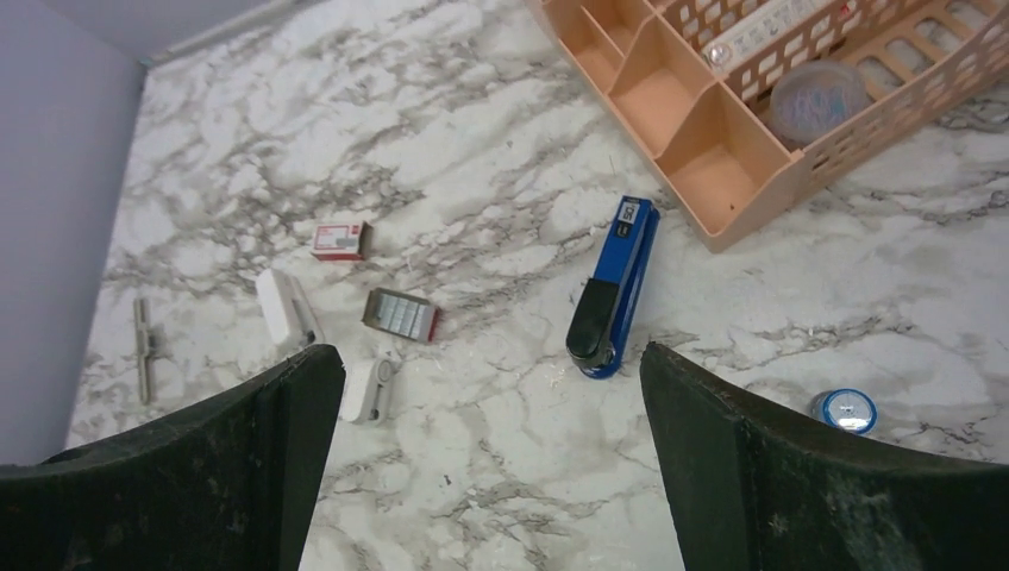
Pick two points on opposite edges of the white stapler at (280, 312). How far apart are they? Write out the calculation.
True span: about 5.1 cm
Endpoints: (265, 320), (306, 300)
Apparent span = sqrt((306 - 265)^2 + (320 - 300)^2) = 46 px
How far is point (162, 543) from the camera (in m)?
0.073
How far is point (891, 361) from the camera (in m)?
0.355
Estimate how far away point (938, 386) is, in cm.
34.2
